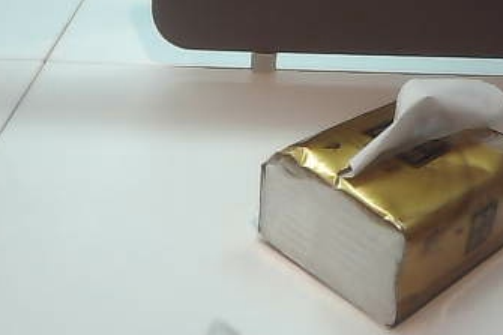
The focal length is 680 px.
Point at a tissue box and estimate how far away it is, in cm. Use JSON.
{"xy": [403, 214], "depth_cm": 32.7}
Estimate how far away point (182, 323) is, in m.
0.34
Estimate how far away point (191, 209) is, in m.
0.43
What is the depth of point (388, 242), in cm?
32.5
